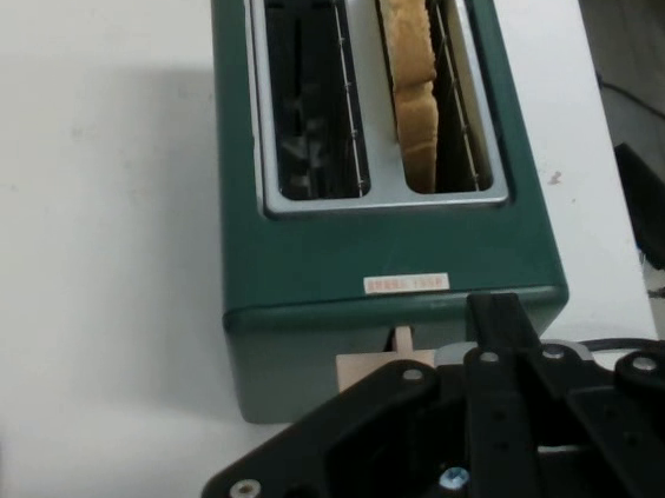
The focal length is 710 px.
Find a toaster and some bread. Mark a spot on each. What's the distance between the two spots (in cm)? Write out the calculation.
Toaster: at (355, 265), depth: about 25.3 cm
Bread: at (414, 100), depth: about 26.7 cm
Difference across the image: about 6.5 cm
Depth difference = 26.7 - 25.3 = 1.4 cm
Straight-line distance = sqrt(difference across the image^2 + depth difference^2) = sqrt(6.5^2 + 1.4^2) = 6.6 cm
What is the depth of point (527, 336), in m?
0.167
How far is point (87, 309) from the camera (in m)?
0.397
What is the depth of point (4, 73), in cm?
46.2
